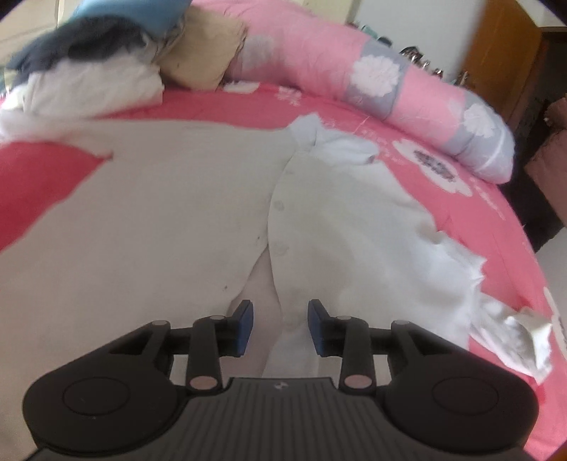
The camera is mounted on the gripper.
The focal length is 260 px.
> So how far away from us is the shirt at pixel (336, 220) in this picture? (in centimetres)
Around 28.1 cm.
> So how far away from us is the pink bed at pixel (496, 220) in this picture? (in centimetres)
Around 46.9 cm.
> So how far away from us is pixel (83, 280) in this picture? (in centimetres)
Around 15.4 cm.
